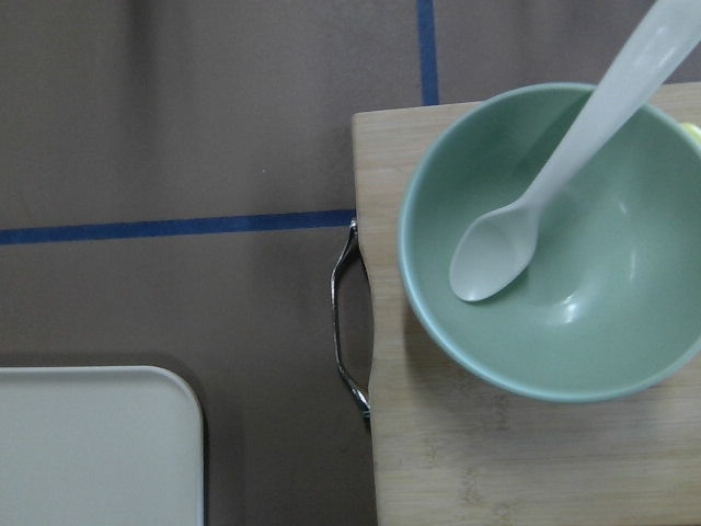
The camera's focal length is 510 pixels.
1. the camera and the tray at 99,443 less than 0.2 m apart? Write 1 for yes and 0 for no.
0
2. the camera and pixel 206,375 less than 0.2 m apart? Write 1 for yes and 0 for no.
0
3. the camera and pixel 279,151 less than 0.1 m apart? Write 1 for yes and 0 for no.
0
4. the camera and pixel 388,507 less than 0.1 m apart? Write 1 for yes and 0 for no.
0
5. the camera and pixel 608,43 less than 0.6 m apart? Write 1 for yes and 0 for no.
1
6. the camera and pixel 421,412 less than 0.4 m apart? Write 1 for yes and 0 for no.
1
